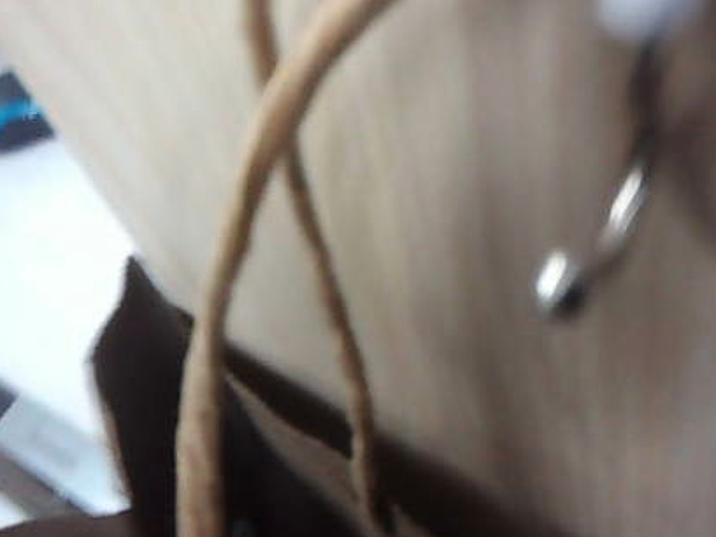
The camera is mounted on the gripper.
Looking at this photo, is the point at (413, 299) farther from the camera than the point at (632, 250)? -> Yes
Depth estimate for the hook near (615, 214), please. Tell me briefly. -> 61 millimeters or so.
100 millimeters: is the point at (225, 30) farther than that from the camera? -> No
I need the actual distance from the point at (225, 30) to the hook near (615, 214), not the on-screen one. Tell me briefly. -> 39 millimeters or so.
